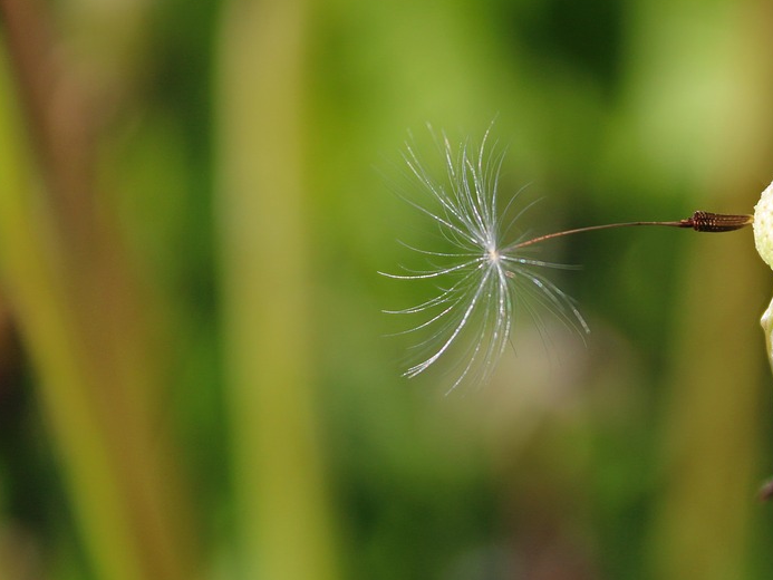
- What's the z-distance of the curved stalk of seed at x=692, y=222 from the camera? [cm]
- It's roughly 8.6 centimeters from the lens.
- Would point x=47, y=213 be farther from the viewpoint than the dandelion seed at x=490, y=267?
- Yes
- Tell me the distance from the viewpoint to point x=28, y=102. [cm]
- It's roughly 12.5 centimeters from the lens.
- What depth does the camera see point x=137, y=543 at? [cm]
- About 14.3 centimeters.
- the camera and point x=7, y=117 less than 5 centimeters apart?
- No
